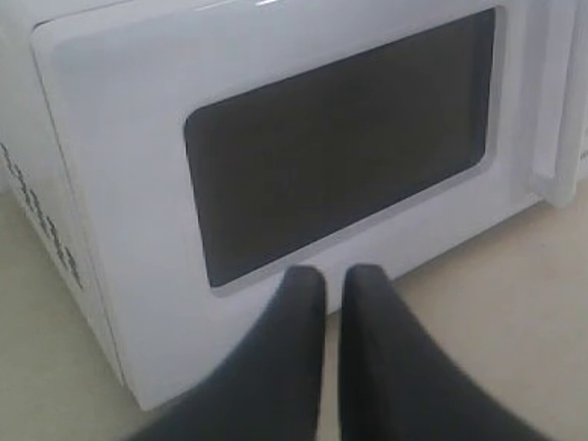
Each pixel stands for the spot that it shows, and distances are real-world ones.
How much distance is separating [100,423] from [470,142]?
11.77 inches

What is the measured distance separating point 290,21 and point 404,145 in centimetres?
13.5

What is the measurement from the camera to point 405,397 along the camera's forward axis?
7.7 centimetres

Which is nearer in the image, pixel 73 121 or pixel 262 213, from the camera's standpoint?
pixel 73 121

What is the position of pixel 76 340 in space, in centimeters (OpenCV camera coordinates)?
(-14.8, 8.1, 53.6)

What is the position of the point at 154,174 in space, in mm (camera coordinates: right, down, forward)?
(-70, -24, 382)

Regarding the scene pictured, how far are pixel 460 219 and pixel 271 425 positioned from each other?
48.9 cm

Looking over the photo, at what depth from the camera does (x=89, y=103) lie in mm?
346

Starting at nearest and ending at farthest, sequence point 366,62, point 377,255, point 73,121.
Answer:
point 73,121 < point 366,62 < point 377,255

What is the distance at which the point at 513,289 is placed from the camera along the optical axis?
53.4cm

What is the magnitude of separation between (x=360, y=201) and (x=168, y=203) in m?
0.138

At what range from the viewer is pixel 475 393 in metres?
0.077

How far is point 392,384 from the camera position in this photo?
8.1 cm

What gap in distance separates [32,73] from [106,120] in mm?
48

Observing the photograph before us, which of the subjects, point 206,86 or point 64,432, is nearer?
point 206,86

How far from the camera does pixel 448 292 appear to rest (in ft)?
1.765

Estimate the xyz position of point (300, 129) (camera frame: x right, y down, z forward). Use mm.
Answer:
(3, -52, 419)

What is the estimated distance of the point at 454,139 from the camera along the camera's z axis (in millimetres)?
499

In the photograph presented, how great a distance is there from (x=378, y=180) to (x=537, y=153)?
0.476 feet

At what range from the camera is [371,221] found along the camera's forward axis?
19.50 inches

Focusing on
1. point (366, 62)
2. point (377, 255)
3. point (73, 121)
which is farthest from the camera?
point (377, 255)

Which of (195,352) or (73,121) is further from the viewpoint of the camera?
(195,352)

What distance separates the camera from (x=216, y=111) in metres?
0.382
